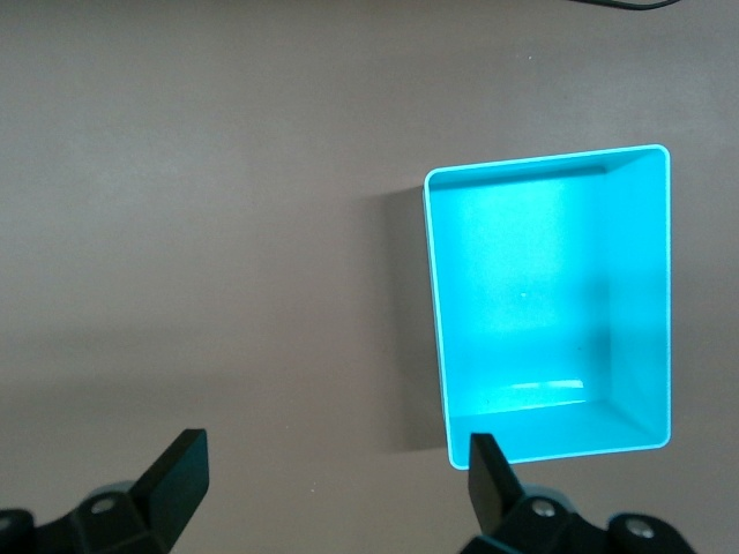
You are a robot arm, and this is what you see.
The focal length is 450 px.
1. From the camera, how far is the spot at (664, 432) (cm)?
approximately 49.0 cm
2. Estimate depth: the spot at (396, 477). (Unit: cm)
approximately 59.9 cm
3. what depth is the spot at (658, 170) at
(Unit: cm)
approximately 45.9 cm
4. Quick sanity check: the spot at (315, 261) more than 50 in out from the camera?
nope
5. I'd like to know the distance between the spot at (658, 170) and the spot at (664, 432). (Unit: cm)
approximately 28.6 cm
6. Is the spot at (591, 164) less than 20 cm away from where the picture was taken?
nope
